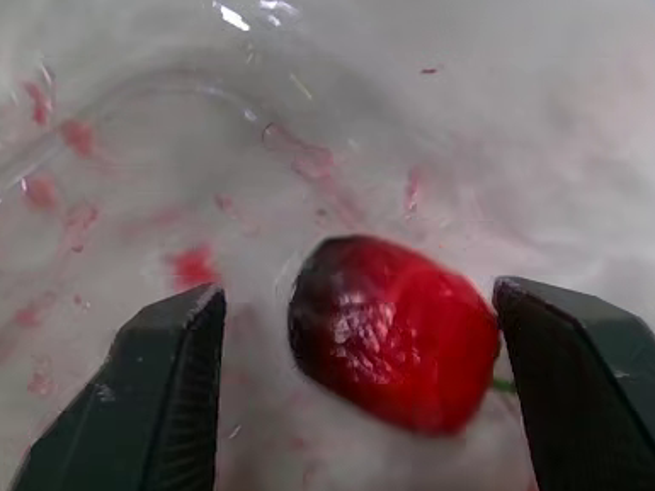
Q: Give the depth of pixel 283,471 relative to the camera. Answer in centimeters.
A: 10.4 cm.
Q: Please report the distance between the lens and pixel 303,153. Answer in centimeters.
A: 11.3 cm.
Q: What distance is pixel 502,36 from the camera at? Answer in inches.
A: 4.7 in.
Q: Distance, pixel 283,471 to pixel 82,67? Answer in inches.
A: 2.8 in.
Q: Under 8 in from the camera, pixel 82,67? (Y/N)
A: Y.
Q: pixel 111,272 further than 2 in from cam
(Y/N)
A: Y.
